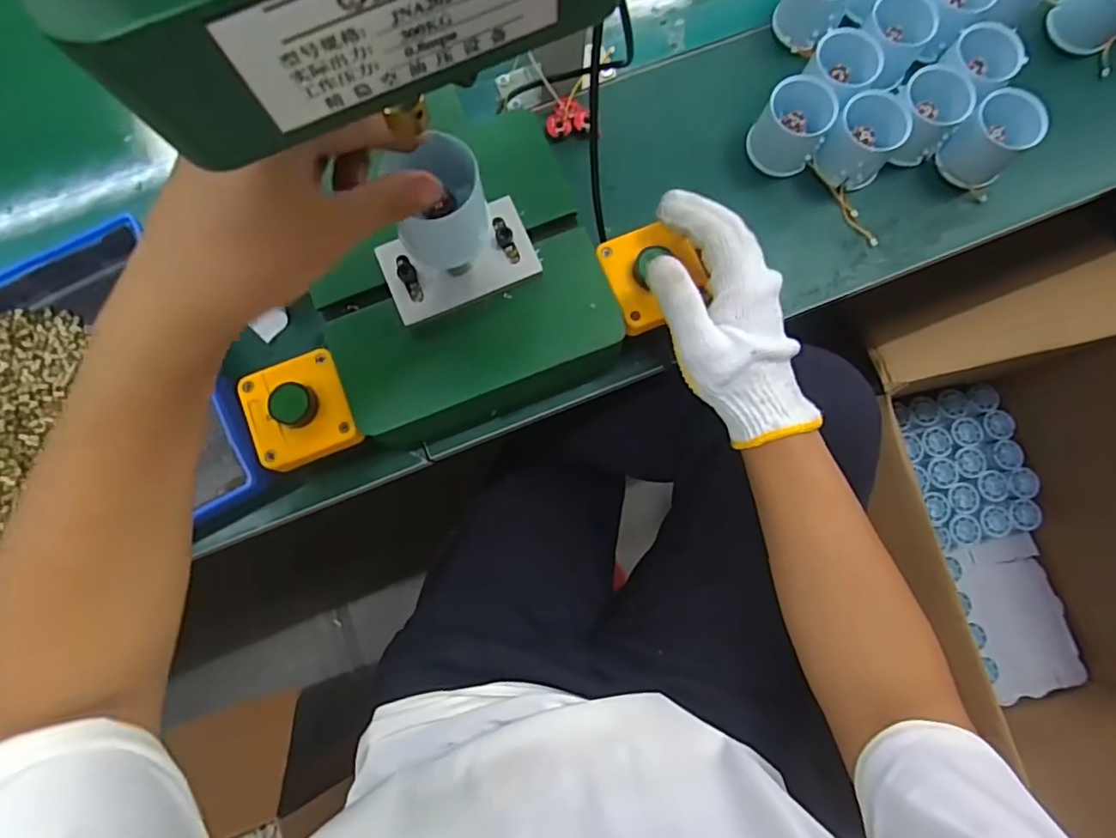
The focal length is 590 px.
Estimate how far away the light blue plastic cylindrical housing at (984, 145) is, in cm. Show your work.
Endpoints: (1036, 96), (949, 183)
Actual size: about 9.9 cm
Size in pixels = sqrt((1036 - 949)^2 + (183 - 96)^2) = 123 px
Depth = focal length * actual size / size in pixels = 590 * 9.9 / 123 = 47.5 cm
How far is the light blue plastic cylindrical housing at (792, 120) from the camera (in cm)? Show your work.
Endpoints: (820, 80), (761, 172)
Actual size: about 8.8 cm
Size in pixels = sqrt((820 - 761)^2 + (172 - 80)^2) = 109 px
Depth = focal length * actual size / size in pixels = 590 * 8.8 / 109 = 47.6 cm
